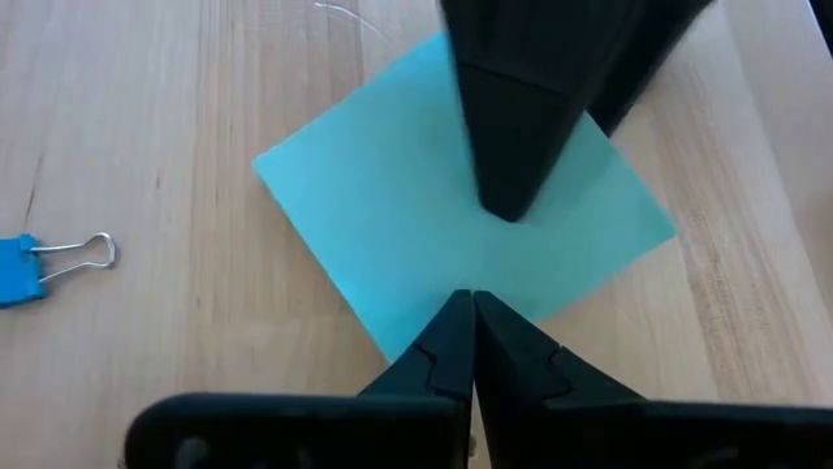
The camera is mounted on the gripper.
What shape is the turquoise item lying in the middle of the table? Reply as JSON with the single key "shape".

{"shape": "square"}

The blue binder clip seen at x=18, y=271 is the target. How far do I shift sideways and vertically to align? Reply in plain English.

It needs 9.1 centimeters left and 2.0 centimeters up.

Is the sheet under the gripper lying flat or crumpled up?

Lying flat

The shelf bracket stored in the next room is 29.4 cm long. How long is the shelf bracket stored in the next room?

The shelf bracket is 29.4 cm long.

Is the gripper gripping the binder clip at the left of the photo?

No, it isn't

